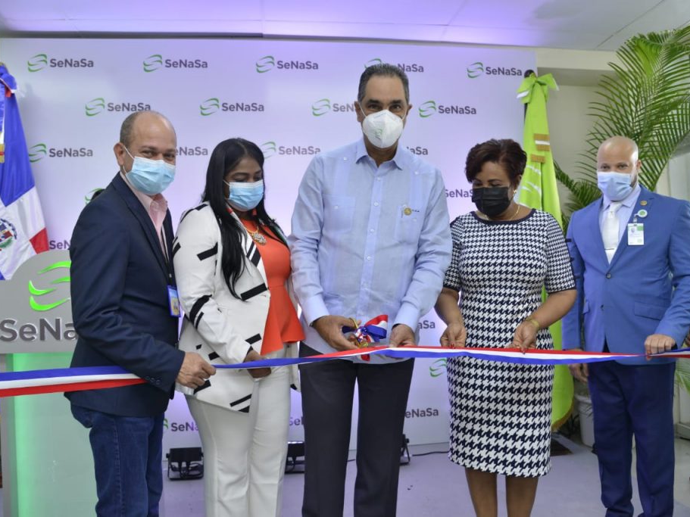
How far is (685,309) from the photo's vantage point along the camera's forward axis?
248 cm

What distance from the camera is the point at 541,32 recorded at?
15.9 feet

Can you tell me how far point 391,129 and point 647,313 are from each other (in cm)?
146

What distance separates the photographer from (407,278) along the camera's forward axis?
2051mm

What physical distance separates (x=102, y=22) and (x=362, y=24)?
197 cm

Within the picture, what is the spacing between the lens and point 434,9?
439 centimetres

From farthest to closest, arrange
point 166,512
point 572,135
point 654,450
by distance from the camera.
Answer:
point 572,135
point 166,512
point 654,450

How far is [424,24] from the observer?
15.3ft

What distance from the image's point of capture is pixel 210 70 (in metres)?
4.58

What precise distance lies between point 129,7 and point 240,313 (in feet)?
10.5

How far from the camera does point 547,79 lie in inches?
187

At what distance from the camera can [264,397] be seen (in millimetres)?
2070

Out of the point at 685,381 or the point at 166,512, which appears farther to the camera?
the point at 685,381

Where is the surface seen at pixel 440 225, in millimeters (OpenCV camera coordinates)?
(340, -116, 2114)

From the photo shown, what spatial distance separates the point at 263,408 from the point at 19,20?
3.87 m

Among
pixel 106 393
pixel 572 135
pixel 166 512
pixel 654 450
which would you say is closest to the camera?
pixel 106 393

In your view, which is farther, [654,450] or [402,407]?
[654,450]

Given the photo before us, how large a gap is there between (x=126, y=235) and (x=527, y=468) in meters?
1.67

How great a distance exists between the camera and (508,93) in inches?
191

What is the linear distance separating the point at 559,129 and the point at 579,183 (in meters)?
0.71

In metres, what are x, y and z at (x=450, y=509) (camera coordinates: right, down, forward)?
(0.60, 1.42, 3.36)

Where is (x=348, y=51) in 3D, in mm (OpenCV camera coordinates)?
(30, -1645, 4695)

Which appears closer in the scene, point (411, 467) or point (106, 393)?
point (106, 393)
